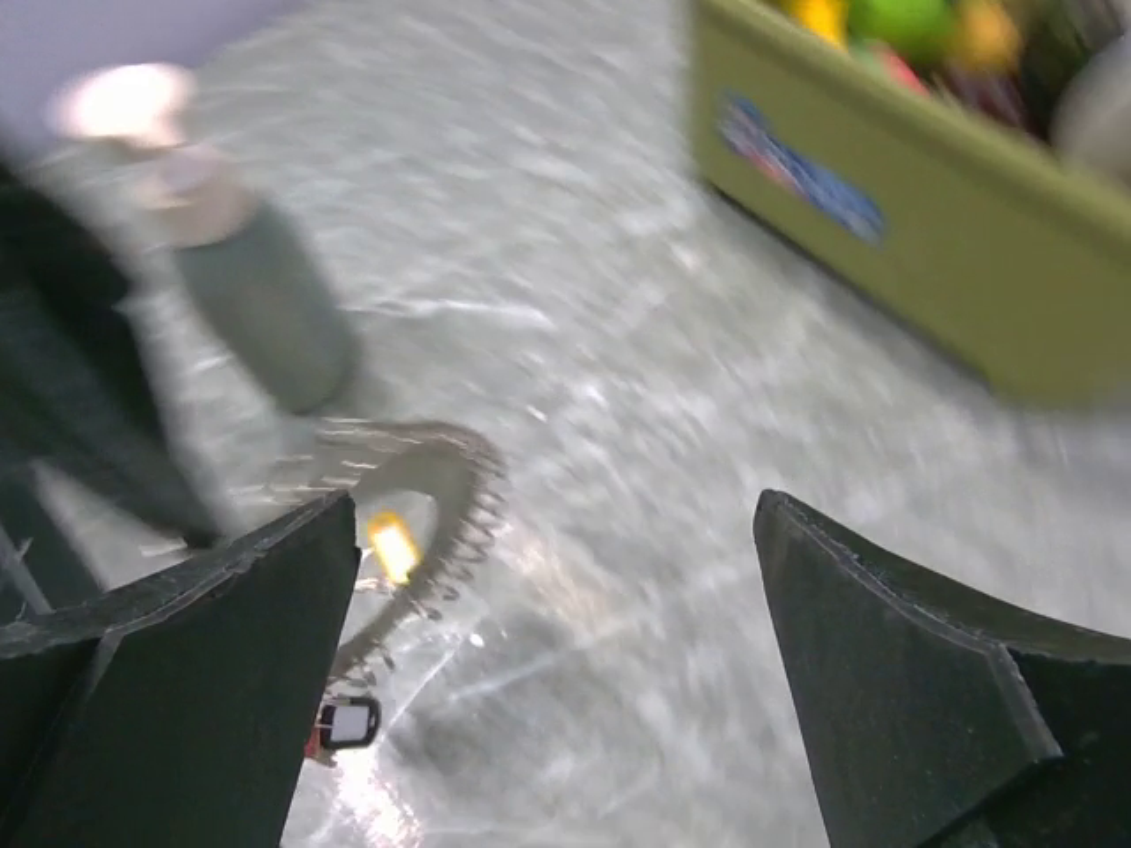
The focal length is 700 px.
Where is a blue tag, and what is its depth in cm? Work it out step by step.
Pixel: (744, 128)
Opposite edges: (721, 111), (880, 237)
Span in the image = sqrt((880 - 721)^2 + (237 - 111)^2) = 203 px
Actual span: about 12.7 cm
Distance = focal length * actual span / span in the image = 700 * 12.7 / 203 = 43.8 cm
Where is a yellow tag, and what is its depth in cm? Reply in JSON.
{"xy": [398, 555], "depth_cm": 40.3}
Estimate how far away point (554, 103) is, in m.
0.586
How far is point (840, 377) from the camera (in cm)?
44.0
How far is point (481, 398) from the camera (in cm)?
45.1
